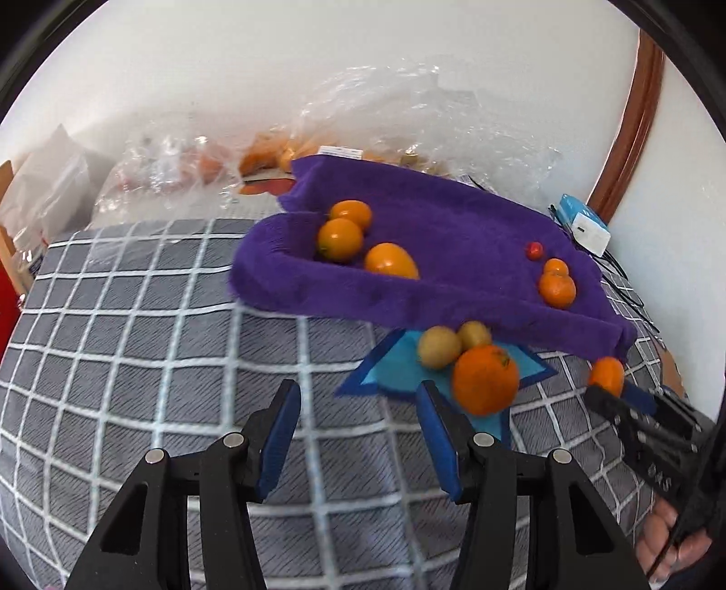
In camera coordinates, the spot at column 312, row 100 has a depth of 292 mm.
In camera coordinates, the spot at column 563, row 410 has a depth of 160 mm.
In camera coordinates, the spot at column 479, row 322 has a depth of 174 mm.
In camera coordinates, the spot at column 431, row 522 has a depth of 104 mm.
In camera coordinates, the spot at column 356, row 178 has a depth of 285 mm.
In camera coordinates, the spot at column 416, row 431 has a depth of 140 mm.
